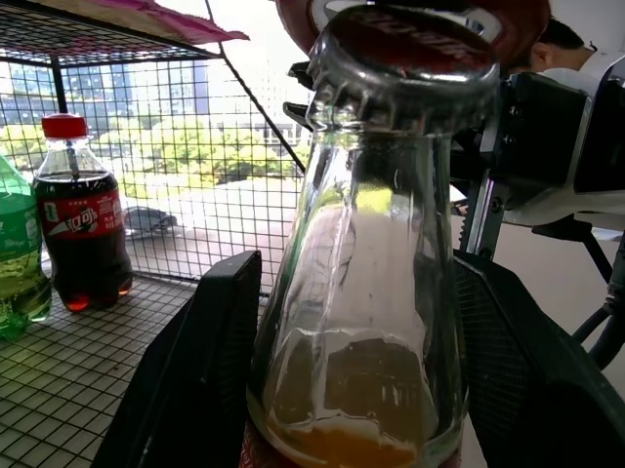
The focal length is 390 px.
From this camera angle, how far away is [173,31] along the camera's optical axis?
24.0 cm

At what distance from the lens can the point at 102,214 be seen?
0.301 metres

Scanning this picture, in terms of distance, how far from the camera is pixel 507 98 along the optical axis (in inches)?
5.34

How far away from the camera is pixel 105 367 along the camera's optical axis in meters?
0.255

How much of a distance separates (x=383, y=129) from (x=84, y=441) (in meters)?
0.223

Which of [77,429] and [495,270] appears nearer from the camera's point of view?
[495,270]

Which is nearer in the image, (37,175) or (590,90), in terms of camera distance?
(590,90)

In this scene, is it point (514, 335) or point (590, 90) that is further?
point (590, 90)

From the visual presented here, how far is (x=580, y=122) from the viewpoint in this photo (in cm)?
13.7

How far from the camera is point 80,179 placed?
0.962 feet

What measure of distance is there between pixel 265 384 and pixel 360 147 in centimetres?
4.7

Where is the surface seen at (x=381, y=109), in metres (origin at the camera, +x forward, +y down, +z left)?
(0.064, -0.021, -0.011)

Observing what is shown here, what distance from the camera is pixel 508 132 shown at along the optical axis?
13.6cm

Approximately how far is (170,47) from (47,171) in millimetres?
134

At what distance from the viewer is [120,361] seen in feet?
0.860

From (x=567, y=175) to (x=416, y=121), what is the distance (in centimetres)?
10.6

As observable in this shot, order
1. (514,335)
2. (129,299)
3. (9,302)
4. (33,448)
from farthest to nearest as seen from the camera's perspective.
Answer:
(129,299), (9,302), (33,448), (514,335)

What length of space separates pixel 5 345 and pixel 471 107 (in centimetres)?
33.5

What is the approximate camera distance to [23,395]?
0.227m

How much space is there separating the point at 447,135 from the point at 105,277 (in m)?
0.323

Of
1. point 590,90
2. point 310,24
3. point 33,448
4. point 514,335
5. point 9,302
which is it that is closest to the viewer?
point 514,335

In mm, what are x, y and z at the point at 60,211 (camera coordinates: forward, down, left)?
(285, -18, 190)

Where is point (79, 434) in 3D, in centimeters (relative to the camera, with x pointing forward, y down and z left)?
(20.0, 10.6, 12.3)
